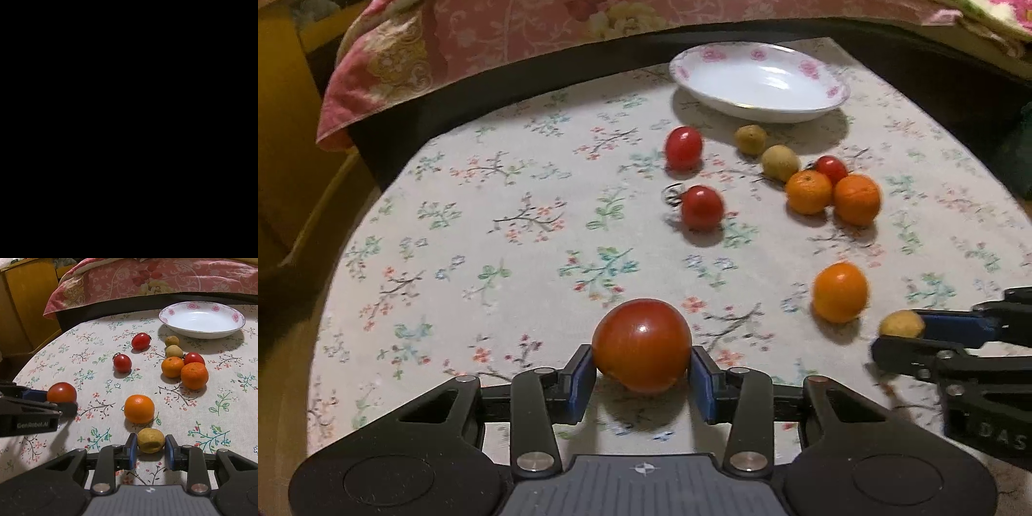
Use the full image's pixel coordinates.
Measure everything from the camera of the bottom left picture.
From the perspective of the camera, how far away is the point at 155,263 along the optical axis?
353 mm

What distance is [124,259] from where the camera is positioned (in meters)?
0.38

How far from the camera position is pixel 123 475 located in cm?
15.2

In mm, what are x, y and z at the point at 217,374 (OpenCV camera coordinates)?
(127, -20, 219)

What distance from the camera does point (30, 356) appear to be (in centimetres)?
85.8

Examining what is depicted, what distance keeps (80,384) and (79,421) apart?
7.8 centimetres

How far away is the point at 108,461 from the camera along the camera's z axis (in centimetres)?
7.9

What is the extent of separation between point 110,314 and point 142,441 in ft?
1.45

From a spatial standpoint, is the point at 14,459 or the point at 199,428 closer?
the point at 199,428

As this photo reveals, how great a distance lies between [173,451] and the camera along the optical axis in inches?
3.95

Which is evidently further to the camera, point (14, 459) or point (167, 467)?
point (14, 459)

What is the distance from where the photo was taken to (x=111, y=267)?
15.70 inches

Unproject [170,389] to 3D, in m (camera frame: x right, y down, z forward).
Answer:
(0.055, 0.004, 0.220)

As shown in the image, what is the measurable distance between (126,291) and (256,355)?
36.3cm

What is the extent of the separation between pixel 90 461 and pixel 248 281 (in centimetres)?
47.4

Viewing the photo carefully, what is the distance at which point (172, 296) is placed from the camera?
384 millimetres

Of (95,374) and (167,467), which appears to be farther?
(95,374)
